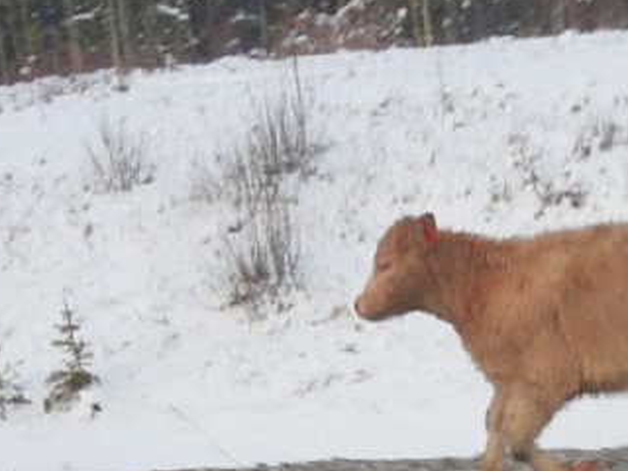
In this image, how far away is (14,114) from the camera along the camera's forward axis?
23028mm

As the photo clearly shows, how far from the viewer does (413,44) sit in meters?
29.5

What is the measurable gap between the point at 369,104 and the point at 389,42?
7.66 meters

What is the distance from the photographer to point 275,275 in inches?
679

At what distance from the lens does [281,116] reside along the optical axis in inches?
767

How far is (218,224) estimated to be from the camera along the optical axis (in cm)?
1841

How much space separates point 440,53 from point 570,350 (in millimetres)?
16441

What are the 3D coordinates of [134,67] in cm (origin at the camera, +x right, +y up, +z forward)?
(-309, 291, 2786)

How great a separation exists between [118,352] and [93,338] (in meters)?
0.41

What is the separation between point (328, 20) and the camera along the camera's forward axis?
26.9m

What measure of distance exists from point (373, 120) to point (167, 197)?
2.88m

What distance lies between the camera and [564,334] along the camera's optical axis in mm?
6601

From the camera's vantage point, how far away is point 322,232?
713 inches

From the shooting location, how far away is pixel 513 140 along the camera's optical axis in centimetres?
1903

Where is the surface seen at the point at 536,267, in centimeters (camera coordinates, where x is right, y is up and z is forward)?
(98, -14, 687)

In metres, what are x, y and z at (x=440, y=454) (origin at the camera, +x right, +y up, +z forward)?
(1.01, -1.75, 12.58)
